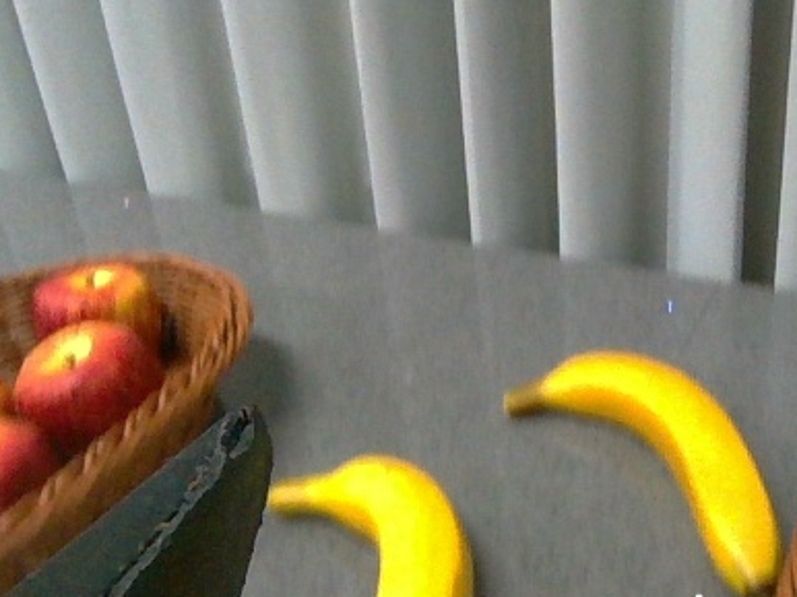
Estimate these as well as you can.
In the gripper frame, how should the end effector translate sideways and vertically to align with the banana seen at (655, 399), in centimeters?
Right: 6.6 centimeters / down: 21.6 centimeters
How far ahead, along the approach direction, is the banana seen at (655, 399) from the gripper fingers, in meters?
0.253 meters
